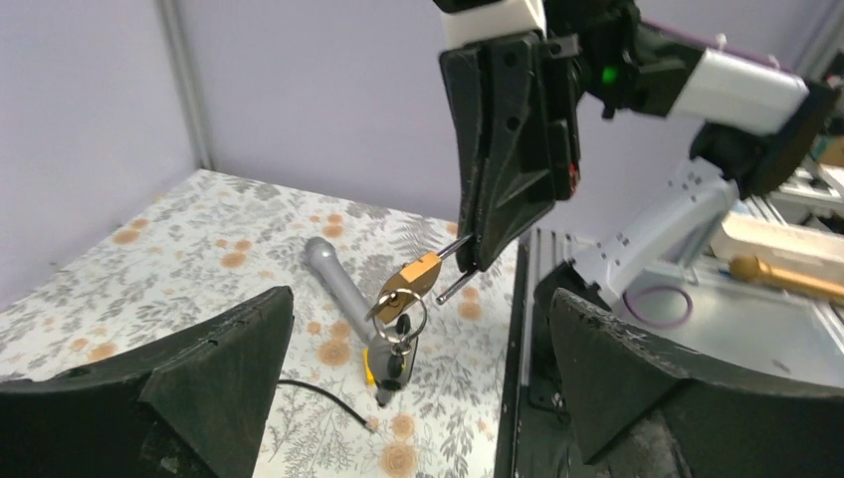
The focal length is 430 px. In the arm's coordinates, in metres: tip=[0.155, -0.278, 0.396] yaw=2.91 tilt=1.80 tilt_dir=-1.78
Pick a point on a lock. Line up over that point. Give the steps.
Lock: at (417, 276)
Spot straight below the gripper: below the image
Gap right in the image ≈ 0.001 m
Gap up in the image ≈ 0.028 m
Image right, in the arm's axes = (cos(yaw), sin(yaw)) = (cos(2.91), sin(2.91)) = (-0.973, 0.230)
Image up, in the arm's axes = (-sin(yaw), cos(yaw)) = (-0.230, -0.973)
Move = gap right × image right + gap up × image up = 0.001 × (-0.973, 0.230) + 0.028 × (-0.230, -0.973) = (-0.007, -0.027) m
New position = tip + move = (0.155, -0.278) + (-0.007, -0.027) = (0.148, -0.305) m
Length of the move = √((-0.007)² + (-0.027)²) = 0.028 m
Already lined up (within 0.02 m)? 0.028 ≥ 0.02, so no
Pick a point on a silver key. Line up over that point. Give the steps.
Silver key: at (379, 305)
Spot straight below the gripper: below the image
Gap right in the image ≈ -0.015 m
Gap up in the image ≈ 0.019 m
Image right, in the arm's axes = (cos(yaw), sin(yaw)) = (cos(2.91), sin(2.91)) = (-0.973, 0.230)
Image up, in the arm's axes = (-sin(yaw), cos(yaw)) = (-0.230, -0.973)
Move = gap right × image right + gap up × image up = -0.015 × (-0.973, 0.230) + 0.019 × (-0.230, -0.973) = (0.010, -0.022) m
New position = tip + move = (0.155, -0.278) + (0.010, -0.022) = (0.165, -0.300) m
Length of the move = √(0.010² + (-0.022)²) = 0.024 m
Already lined up (within 0.02 m)? 0.024 ≥ 0.02, so no
